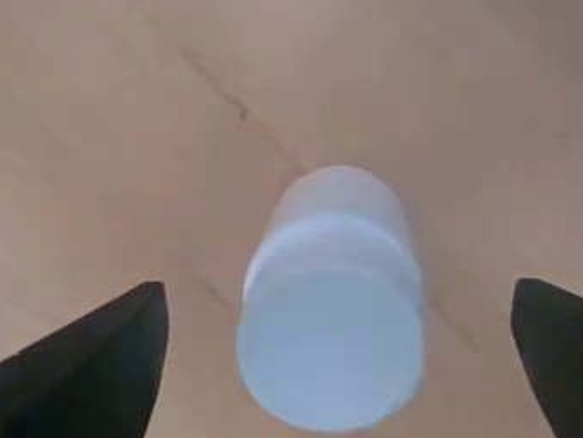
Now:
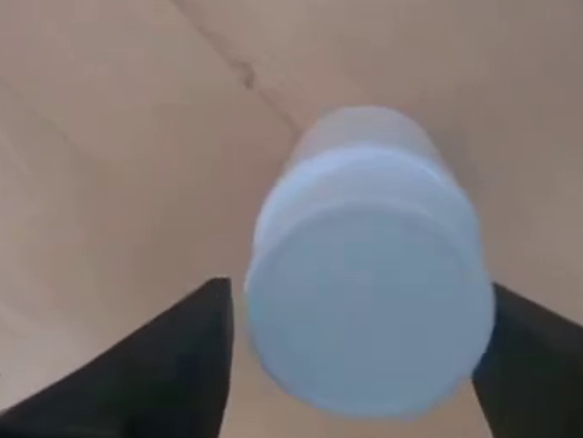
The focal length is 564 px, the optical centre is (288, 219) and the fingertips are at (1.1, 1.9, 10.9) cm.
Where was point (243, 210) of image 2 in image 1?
[240, 231]
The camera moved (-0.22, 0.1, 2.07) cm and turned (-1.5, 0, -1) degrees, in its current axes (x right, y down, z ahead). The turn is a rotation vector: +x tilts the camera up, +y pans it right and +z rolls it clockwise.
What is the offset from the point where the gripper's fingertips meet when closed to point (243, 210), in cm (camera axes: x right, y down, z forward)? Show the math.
Match in image 1: (240, 231)
Lens distortion: small
Without the rotation = (240, 231) rotated by (1.5, 0, 1) degrees = (240, 215)
Shift in y = 215 - 210 = 5 px, too small to triangulate
Depth ≈ 15.9 cm
Right of the camera = (x - centre x) · depth / focal length = (243 - 288) · 15.9 / 564 = -1.3 cm
Down from the camera = (y - centre y) · depth / focal length = (210 - 219) · 15.9 / 564 = -0.3 cm
Offset = (right, down, depth) - fingertips = (-1.3, -0.3, 15.9) - (1.1, 1.9, 10.9) = (-2.4, -2.2, 5.0) cm
Is that point where the fingertips would close? no
